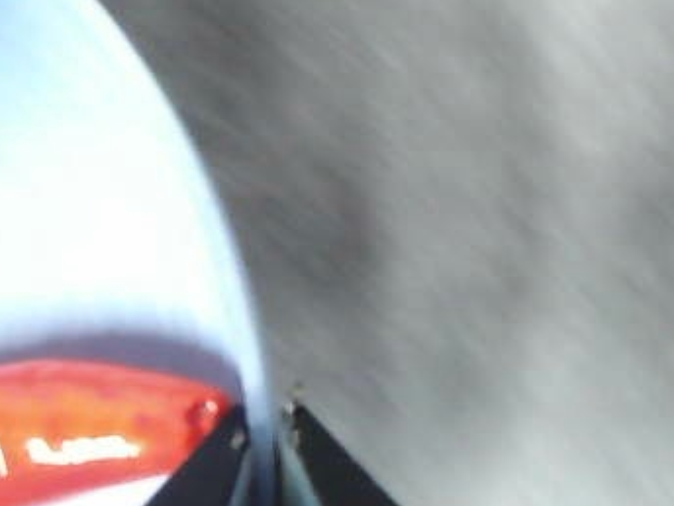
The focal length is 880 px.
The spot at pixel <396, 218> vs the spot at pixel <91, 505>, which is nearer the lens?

the spot at pixel <91, 505>

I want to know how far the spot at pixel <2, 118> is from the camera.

approx. 15.6 cm

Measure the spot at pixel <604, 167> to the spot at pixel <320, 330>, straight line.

approx. 7.0 cm

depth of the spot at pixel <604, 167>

approx. 18.0 cm

